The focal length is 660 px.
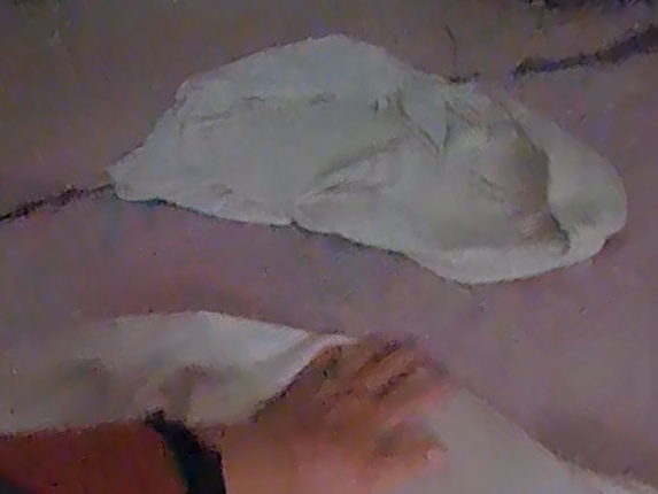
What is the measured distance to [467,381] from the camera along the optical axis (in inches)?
20.21

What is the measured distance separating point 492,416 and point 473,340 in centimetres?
7.8

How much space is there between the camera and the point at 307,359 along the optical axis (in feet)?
1.678

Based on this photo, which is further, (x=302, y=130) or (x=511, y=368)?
(x=302, y=130)

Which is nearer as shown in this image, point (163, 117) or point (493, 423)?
point (493, 423)

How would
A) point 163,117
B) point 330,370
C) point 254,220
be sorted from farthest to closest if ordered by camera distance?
1. point 163,117
2. point 254,220
3. point 330,370

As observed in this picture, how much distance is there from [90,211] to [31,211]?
5.9cm

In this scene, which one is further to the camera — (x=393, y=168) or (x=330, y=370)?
(x=393, y=168)

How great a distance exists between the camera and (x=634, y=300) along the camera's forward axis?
57.5 cm

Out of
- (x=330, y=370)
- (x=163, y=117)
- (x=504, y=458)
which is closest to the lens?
(x=504, y=458)

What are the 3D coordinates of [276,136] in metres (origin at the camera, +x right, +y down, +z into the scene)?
(-0.065, -0.136, 0.809)

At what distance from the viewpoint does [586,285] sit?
1.926 ft

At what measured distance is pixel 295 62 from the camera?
825mm

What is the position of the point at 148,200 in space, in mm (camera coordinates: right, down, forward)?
(-198, -51, 726)

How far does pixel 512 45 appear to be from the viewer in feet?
3.239

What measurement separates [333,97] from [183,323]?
17.31 inches

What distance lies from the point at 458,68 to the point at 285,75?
28.9cm

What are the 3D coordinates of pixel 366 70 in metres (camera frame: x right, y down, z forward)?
(0.049, -0.228, 0.853)

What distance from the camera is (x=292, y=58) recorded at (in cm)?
82.4

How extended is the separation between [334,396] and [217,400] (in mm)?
83

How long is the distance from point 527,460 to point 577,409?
0.073 m

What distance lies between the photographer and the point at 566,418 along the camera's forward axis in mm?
487

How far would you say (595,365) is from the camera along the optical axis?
52.6 centimetres
